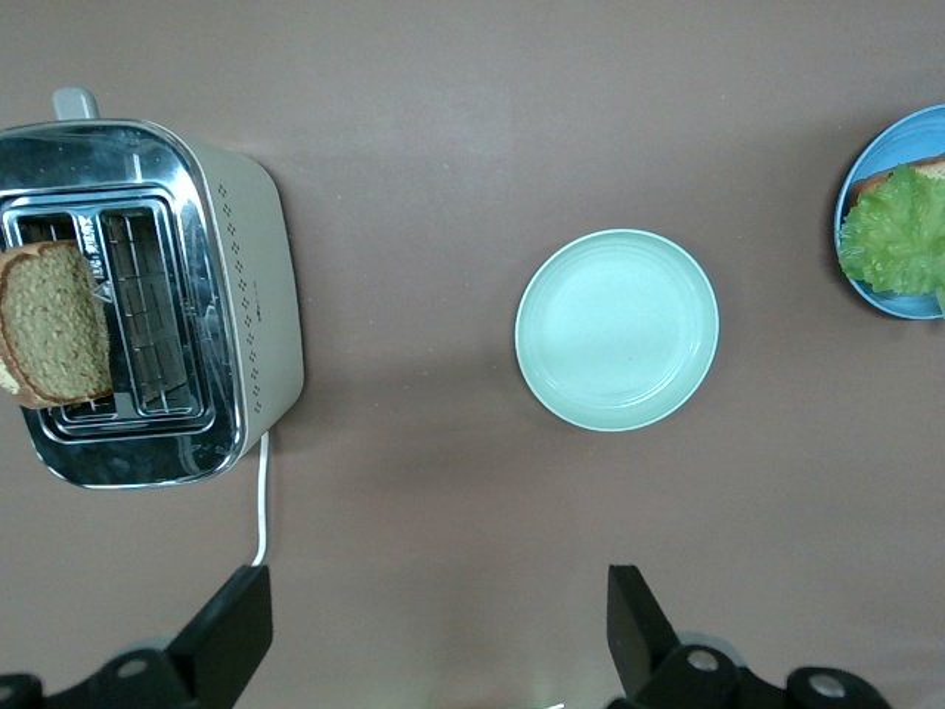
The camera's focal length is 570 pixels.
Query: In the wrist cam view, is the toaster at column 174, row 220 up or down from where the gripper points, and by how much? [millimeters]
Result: up: 134 millimeters
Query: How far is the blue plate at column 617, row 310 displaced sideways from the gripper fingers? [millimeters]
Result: right: 149 millimeters
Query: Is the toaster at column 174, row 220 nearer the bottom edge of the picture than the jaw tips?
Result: no
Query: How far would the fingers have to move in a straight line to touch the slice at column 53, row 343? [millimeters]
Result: 338 millimeters
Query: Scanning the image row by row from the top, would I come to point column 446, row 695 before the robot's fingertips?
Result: no
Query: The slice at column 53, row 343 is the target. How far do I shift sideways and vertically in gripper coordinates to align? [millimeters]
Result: left: 263 millimeters, then up: 56 millimeters
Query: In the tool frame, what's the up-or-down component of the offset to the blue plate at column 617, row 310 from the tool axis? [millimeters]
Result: up: 76 millimeters
